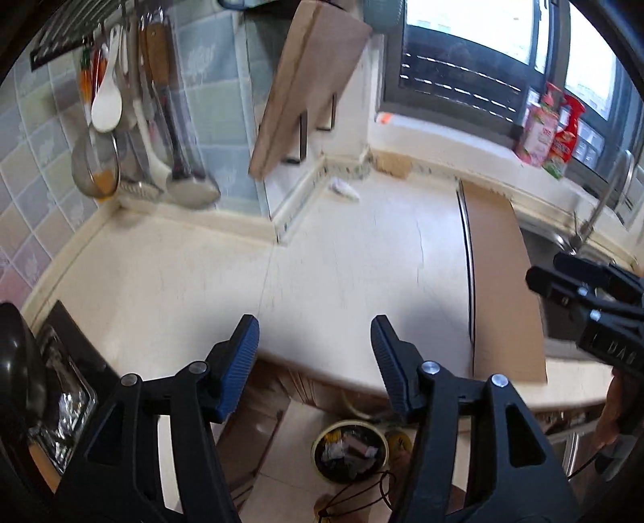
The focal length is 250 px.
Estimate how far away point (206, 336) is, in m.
0.325
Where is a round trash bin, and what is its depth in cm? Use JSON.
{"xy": [349, 449], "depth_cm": 73.3}
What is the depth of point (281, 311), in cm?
35.4
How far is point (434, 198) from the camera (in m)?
0.551
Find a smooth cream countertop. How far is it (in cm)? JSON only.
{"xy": [342, 262], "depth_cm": 41.7}
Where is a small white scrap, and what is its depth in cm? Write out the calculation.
Pixel: (344, 188)
Endpoints: (331, 182), (360, 196)
Apparent size = √((360 - 331)² + (196 - 182)²) = 32 px
Real size ≈ 7.2 cm
Depth = focal length × real size / apparent size = 250 × 7.2 / 32 = 56.2 cm
